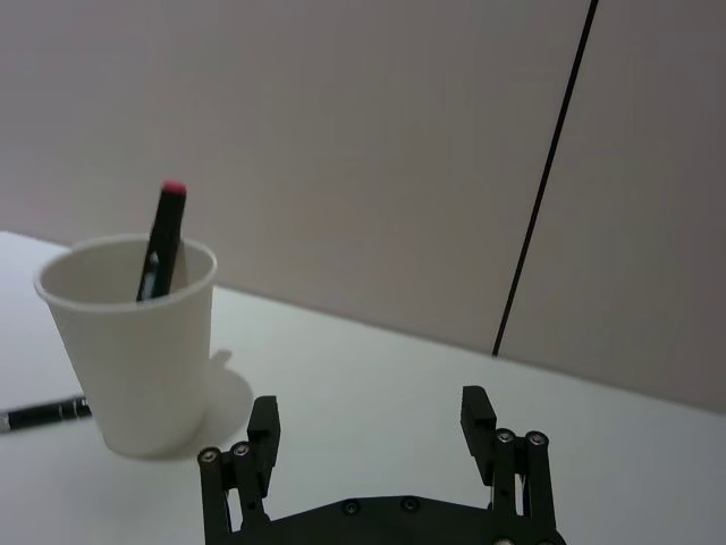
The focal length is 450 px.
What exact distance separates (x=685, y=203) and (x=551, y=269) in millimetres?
96

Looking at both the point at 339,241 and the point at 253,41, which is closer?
the point at 253,41

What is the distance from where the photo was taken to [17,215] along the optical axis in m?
0.526

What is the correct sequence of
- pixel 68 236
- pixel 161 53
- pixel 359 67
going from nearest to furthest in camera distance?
1. pixel 359 67
2. pixel 161 53
3. pixel 68 236

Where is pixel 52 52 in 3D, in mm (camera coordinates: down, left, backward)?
(-204, 286, -410)

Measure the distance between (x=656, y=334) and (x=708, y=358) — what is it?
40 mm

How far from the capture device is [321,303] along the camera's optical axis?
0.439 m

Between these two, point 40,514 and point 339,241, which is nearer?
point 40,514

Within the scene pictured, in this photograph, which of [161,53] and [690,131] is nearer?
[690,131]

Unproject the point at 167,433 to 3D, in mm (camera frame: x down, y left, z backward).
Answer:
(97, 118, -269)

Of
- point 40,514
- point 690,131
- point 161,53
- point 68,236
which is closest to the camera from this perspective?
point 40,514

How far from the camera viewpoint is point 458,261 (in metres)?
0.369

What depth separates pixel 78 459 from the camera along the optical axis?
27.5 cm

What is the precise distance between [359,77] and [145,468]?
0.301 meters

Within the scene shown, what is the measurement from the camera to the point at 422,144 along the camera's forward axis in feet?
1.106

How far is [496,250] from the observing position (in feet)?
1.162

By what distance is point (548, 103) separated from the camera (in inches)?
11.71

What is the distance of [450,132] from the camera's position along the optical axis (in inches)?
12.84

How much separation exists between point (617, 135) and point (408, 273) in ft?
0.606

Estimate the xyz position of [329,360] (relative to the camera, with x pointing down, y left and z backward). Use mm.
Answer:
(74, 27, -377)

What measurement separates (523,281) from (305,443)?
0.681 feet

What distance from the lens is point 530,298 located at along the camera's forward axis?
14.26 inches

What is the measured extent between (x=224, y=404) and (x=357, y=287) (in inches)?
6.17
